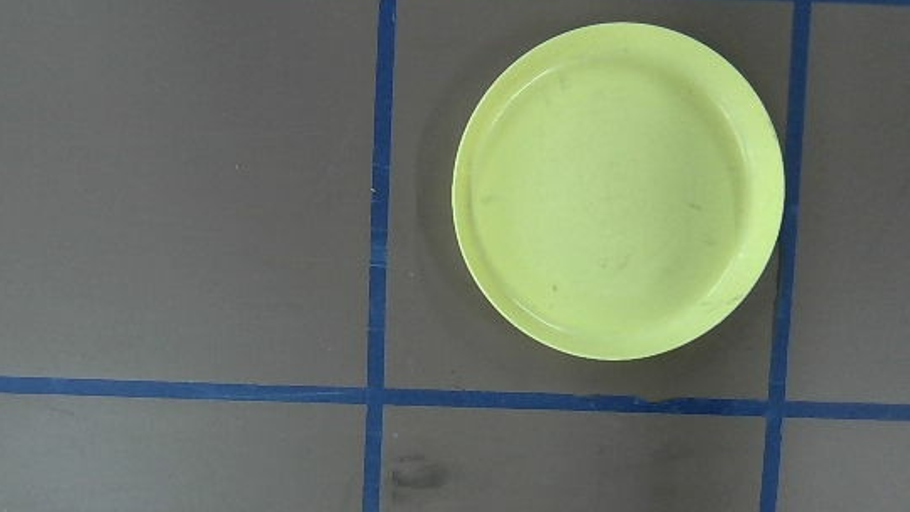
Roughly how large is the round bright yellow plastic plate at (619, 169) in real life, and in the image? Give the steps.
True size ≈ 18.4 cm
Opposite edges: (618, 24), (618, 359)
Size in pixels = 359 − 24 = 335 px
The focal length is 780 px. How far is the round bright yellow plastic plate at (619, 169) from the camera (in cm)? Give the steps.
Distance = focal length × true size ÷ size in pixels = 780 × 18.4 ÷ 335 = 42.8 cm
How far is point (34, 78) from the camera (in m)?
0.444
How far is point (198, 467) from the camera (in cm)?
46.4
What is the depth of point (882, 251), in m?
0.451
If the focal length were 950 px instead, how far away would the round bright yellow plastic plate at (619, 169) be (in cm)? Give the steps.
Distance = focal length × true size ÷ size in pixels = 950 × 18.4 ÷ 335 = 52.2 cm
